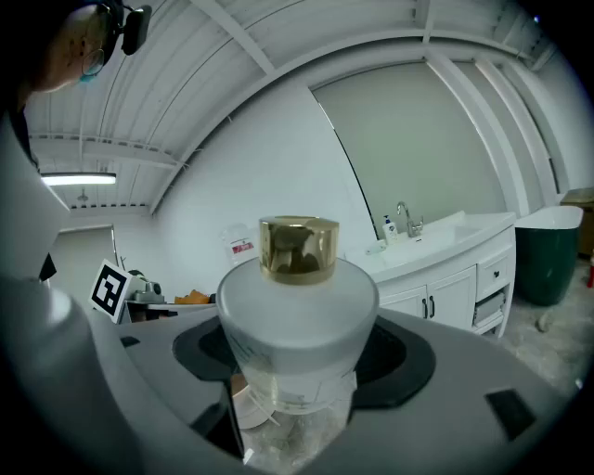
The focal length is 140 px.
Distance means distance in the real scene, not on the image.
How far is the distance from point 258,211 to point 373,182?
108.5 cm

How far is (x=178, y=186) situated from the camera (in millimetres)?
1966

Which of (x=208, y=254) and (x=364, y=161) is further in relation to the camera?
(x=208, y=254)

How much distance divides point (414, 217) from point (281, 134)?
1.420 meters

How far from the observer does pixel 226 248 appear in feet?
3.755

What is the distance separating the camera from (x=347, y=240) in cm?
105.2

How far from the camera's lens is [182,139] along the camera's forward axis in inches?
54.42

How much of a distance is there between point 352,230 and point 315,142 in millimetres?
817

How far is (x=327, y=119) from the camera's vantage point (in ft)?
3.345

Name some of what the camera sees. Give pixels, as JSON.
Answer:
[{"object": "frosted bottle", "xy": [297, 315]}]

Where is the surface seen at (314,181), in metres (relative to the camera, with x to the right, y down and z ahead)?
(0.137, -0.458, 1.114)

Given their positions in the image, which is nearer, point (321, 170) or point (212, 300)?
point (321, 170)

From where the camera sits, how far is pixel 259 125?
1278mm

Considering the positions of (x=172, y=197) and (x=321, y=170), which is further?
(x=172, y=197)

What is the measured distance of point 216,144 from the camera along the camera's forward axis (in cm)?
153.8

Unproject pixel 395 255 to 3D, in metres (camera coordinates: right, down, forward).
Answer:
(0.595, 0.116, 0.745)

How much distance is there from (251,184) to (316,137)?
2.548ft

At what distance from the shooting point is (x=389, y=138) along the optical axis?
962mm
